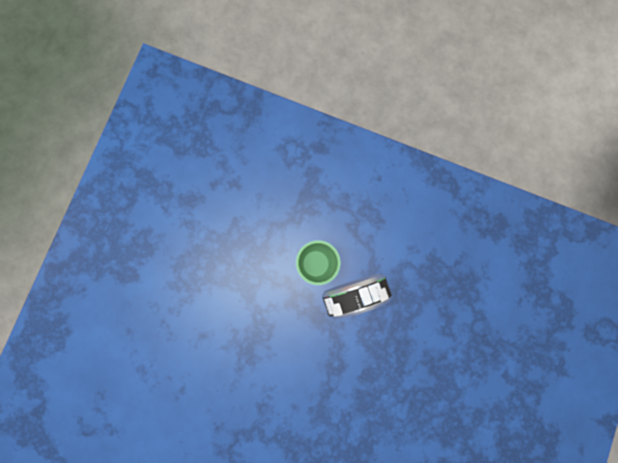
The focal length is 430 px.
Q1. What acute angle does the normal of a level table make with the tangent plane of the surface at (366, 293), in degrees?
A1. 81°

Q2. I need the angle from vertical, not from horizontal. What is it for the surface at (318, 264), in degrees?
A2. 90°

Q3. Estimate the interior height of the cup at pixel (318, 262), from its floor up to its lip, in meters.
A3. 0.046m

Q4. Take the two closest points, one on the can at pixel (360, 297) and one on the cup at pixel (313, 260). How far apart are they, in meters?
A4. 0.010m

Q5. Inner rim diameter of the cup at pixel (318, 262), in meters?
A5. 0.050m

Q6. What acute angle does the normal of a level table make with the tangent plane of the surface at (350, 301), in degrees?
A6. 69°

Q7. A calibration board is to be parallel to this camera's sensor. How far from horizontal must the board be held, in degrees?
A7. 6°

